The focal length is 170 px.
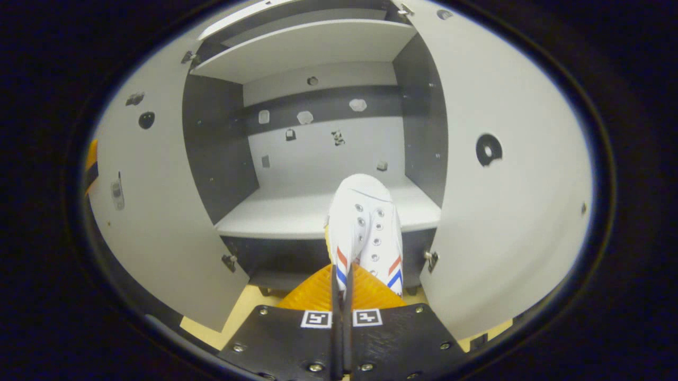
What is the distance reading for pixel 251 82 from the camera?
37.4 centimetres

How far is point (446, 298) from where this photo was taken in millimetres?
207

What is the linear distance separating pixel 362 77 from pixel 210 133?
440mm

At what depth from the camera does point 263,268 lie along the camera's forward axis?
0.395m

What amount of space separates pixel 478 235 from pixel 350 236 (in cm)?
16.8

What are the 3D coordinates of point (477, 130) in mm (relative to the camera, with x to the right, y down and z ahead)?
(158, -84, 134)

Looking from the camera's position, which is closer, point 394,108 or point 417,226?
point 417,226

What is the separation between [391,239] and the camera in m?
0.154

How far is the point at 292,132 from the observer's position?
457 millimetres

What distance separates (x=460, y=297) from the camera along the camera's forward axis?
0.551 feet

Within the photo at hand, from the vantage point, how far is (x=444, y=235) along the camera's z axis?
24.7 centimetres

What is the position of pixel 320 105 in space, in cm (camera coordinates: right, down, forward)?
(-5.5, -29.0, 42.0)

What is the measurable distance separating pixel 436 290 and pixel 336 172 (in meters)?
0.445

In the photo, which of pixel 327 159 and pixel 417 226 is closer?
pixel 417 226

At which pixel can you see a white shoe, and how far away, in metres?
(365, 225), 0.154 metres

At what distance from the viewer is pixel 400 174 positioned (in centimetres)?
50.3

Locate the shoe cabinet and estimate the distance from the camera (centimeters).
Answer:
[318, 211], 34.7 centimeters

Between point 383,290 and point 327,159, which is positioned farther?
point 327,159

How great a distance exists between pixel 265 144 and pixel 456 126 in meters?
0.498
